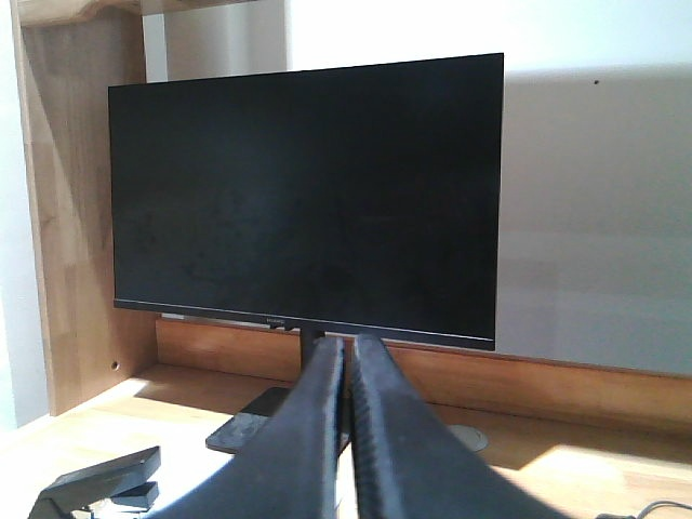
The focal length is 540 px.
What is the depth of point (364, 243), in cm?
64.2
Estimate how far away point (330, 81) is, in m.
0.636
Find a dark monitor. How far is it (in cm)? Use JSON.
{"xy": [308, 195], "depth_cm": 66.1}
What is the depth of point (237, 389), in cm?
86.2
